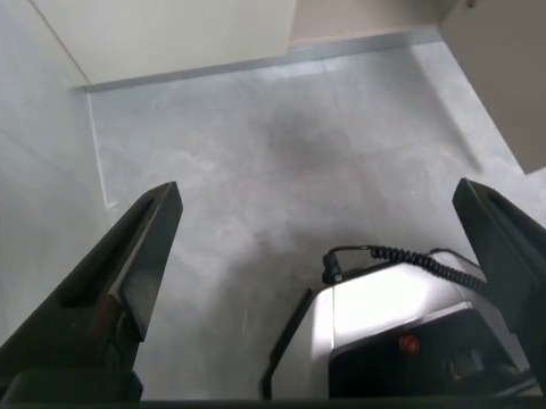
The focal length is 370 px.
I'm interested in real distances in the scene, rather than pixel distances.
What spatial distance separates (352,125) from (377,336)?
1.646ft

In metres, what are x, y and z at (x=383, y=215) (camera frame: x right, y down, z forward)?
(0.249, 0.025, 0.823)

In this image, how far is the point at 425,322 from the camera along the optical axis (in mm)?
546

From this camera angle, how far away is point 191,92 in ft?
2.718

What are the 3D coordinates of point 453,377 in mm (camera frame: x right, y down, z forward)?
(252, 243, 498)

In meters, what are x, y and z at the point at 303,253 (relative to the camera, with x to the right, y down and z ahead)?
(0.063, 0.105, 0.778)

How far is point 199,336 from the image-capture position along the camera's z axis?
712 mm

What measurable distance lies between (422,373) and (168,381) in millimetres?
451

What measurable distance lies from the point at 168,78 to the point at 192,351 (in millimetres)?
569

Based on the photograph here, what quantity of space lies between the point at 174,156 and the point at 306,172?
28.5cm

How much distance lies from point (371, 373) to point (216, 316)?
0.327 metres

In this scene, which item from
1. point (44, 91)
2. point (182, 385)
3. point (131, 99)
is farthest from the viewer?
point (131, 99)

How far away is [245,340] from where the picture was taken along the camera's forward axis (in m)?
0.720

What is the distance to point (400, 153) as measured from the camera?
2.832ft

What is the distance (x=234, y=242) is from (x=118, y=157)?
0.969 feet

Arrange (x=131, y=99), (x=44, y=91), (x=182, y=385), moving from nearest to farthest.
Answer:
(x=44, y=91)
(x=182, y=385)
(x=131, y=99)

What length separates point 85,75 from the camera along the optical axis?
660 mm

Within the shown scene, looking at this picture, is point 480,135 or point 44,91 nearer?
point 44,91

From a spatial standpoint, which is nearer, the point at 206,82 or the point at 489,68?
the point at 489,68

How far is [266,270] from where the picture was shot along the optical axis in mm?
759

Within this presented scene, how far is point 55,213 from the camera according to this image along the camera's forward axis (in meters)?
0.536

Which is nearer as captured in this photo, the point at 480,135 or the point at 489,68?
the point at 489,68

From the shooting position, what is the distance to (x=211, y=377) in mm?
696
